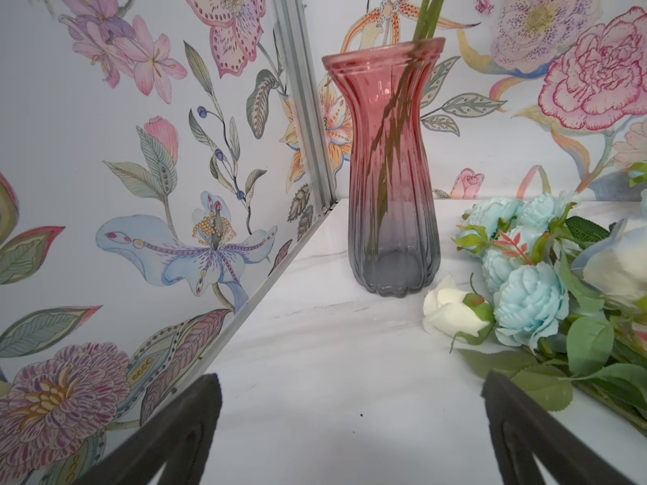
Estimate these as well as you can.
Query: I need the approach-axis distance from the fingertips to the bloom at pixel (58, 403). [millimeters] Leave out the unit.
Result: 76
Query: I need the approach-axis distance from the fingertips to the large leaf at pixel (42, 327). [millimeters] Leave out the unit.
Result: 94
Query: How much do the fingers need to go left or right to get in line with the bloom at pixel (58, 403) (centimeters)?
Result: 23.6 left
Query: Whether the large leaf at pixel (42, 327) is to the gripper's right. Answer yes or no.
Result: no
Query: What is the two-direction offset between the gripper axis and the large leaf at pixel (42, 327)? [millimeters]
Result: 238 left, then 65 down
